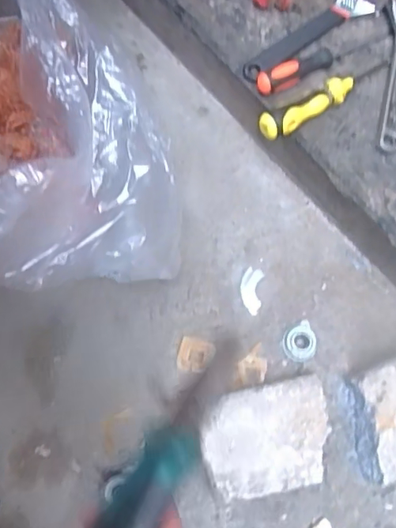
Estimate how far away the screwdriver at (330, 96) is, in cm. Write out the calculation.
Edge pixels: (258, 131), (386, 64)
Physical size parallel to the image plane: about 15.8 cm
Size in the image = sqrt((386 - 258)^2 + (131 - 64)^2) = 144 px
Focal length: about 510 px
Depth = focal length * physical size / size in the image = 510 * 15.8 / 144 = 56.0 cm
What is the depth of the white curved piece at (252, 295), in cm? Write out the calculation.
Edge pixels: (256, 268), (251, 316)
Physical size parallel to the image plane: about 5.8 cm
Size in the image = sqrt((256 - 251)^2 + (316 - 268)^2) = 48 px
Depth = focal length * physical size / size in the image = 510 * 5.8 / 48 = 61.6 cm
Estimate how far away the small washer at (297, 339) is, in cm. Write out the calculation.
Edge pixels: (302, 320), (302, 363)
Physical size parallel to the image plane: about 5.1 cm
Size in the image = 363 - 320 = 43 px
Depth = focal length * physical size / size in the image = 510 * 5.1 / 43 = 60.5 cm
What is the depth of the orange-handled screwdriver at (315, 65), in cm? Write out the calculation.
Edge pixels: (257, 90), (385, 34)
Physical size parallel to the image plane: about 15.5 cm
Size in the image = sqrt((385 - 257)^2 + (90 - 34)^2) = 140 px
Depth = focal length * physical size / size in the image = 510 * 15.5 / 140 = 56.5 cm
